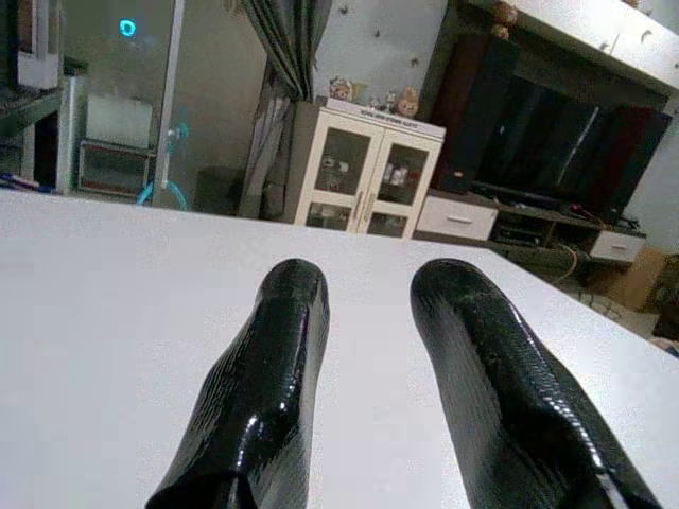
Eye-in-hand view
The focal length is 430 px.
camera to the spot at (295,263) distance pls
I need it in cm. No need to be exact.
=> Looks like 10 cm.
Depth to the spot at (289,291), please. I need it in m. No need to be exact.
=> 0.09 m, roughly.
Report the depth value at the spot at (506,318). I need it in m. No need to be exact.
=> About 0.07 m.
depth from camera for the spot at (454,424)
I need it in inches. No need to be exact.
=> Estimated at 3 in.
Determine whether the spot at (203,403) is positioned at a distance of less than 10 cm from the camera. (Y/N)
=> Y
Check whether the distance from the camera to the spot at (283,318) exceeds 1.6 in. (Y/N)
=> Y
